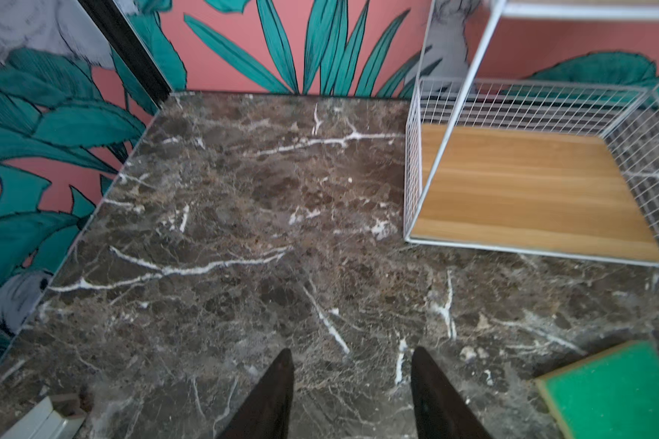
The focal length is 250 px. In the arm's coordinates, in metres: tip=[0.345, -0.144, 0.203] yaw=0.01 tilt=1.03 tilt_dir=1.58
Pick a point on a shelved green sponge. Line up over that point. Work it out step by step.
Shelved green sponge: pixel (618, 403)
Spot straight below the gripper: (347, 377)
Error right in the picture ~ 0.244 m
Error up in the picture ~ -0.021 m
Picture right, in the arm's axes = (cos(yaw), sin(yaw)) = (cos(0.01), sin(0.01)) = (1.000, 0.010)
Picture up, in the arm's axes = (-sin(yaw), cos(yaw)) = (-0.010, 1.000)
Move = error right * picture right + error up * picture up = 0.244 * (1.000, 0.010) + (-0.021) * (-0.010, 1.000) = (0.244, -0.019) m
Target = tip + move = (0.345, -0.144) + (0.244, -0.019) = (0.589, -0.163) m
Distance to move = sqrt(0.244**2 + (-0.019)**2) = 0.245 m
Lined up before moving (within 0.02 m)? 0.245 >= 0.02, so no
